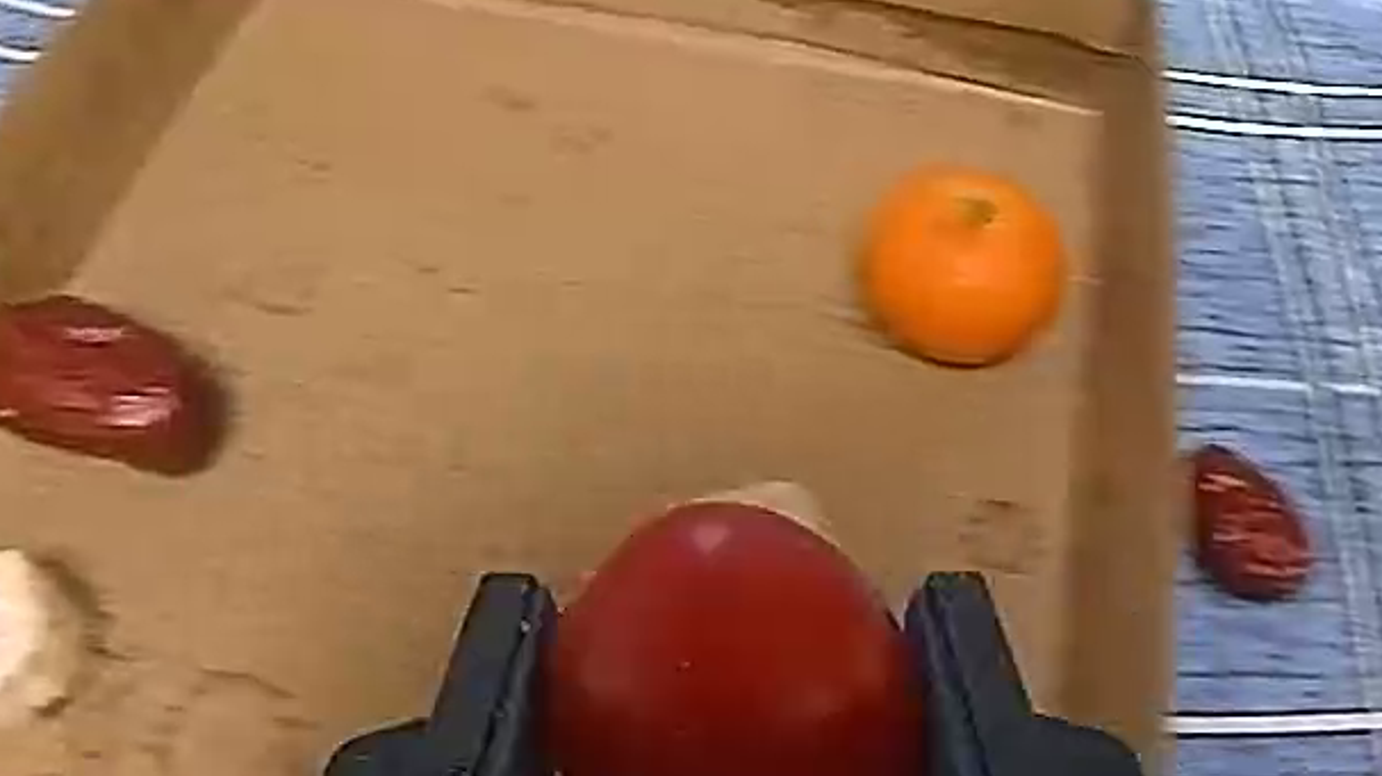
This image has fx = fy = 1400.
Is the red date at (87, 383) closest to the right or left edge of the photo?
left

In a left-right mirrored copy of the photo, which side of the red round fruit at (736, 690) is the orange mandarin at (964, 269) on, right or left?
left

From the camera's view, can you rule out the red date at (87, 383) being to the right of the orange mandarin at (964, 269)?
yes

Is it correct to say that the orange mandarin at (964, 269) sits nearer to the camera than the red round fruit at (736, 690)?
no

